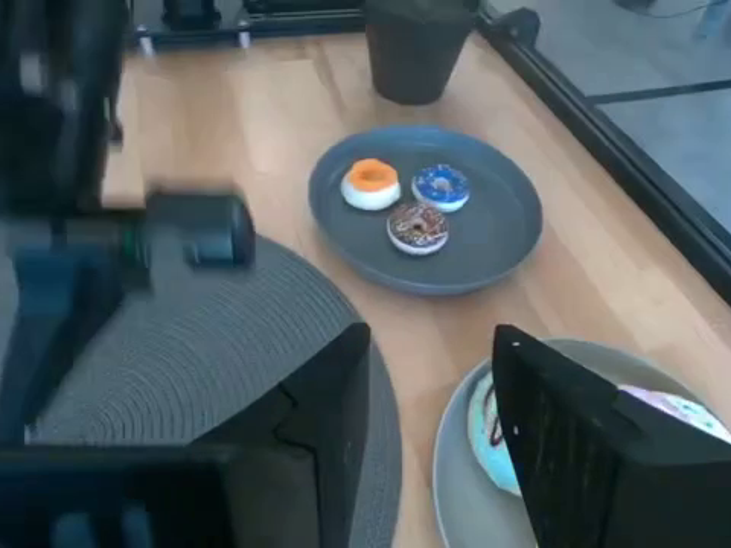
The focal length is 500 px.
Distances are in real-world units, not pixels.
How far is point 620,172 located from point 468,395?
0.303 meters

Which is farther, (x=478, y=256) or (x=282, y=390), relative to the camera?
(x=478, y=256)

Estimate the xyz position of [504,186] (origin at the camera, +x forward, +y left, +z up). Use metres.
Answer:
(0.440, -0.126, 0.079)

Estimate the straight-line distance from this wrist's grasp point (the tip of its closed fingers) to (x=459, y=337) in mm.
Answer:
244

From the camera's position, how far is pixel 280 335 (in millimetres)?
337

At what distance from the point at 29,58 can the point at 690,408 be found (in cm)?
36.8

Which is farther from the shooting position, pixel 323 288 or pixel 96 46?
pixel 323 288

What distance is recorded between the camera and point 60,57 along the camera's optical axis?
0.187m

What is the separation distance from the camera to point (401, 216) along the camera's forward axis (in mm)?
393

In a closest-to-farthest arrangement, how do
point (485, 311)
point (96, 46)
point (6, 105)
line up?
point (6, 105), point (96, 46), point (485, 311)

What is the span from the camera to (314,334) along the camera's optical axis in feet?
1.109

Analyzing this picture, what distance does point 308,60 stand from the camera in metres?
0.577

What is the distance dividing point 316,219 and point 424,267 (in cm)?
9.1

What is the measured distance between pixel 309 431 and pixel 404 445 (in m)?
0.249

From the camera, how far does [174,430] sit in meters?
0.292

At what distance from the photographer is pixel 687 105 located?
223.3 centimetres

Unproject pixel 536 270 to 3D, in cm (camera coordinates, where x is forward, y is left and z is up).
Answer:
(39.1, -13.8, 0.3)

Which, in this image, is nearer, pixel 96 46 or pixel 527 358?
pixel 527 358

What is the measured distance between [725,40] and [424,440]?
3.544 metres

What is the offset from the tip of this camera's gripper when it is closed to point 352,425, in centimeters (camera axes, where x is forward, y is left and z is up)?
(-2.9, 1.9, -0.6)

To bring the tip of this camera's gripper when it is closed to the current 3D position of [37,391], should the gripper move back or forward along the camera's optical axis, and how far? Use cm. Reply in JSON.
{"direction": "forward", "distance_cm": 7.1}

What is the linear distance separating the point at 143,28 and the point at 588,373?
2.030 ft

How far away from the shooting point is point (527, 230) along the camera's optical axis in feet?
1.322

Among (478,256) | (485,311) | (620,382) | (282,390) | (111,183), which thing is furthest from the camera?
(111,183)

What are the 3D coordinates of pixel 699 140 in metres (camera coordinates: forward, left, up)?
(2.050, -1.450, 0.578)

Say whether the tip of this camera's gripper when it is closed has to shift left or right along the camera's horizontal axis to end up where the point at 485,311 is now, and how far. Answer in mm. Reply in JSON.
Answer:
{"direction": "right", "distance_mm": 72}

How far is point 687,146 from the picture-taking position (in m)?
2.009
